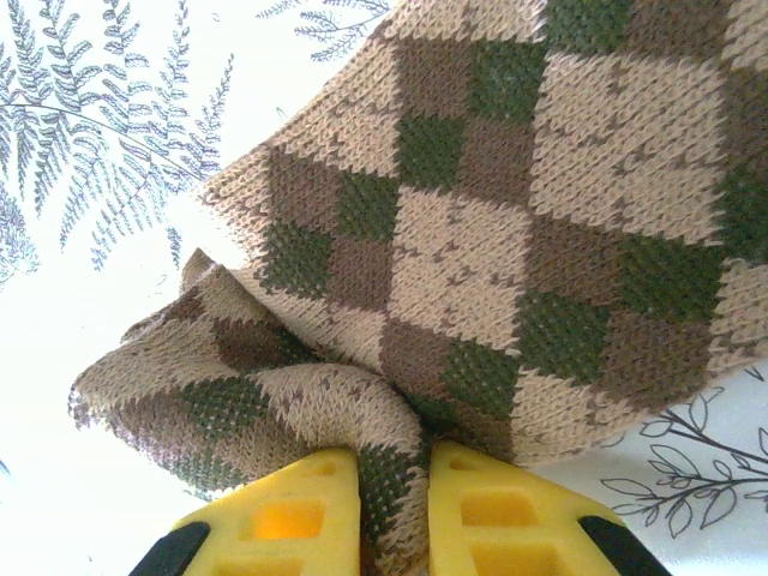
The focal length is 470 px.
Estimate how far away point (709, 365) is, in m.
0.06
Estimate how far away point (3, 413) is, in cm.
23.1
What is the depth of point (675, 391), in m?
0.06
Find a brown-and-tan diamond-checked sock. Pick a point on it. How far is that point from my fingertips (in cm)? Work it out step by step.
Where the fingertips would meet: pixel (393, 466), depth ≈ 9.3 cm
Brown-and-tan diamond-checked sock: pixel (502, 234), depth ≈ 7.5 cm
Ahead = object depth − fingertip depth = 7.5 − 9.3 = -1.8 cm
Right of the fingertips ≈ 1.7 cm
Down from the fingertips ≈ -4.4 cm
Straight-line distance = √(ahead² + right² + down²) = √((-1.8)² + 1.7² + (-4.4)²) = 5.0 cm
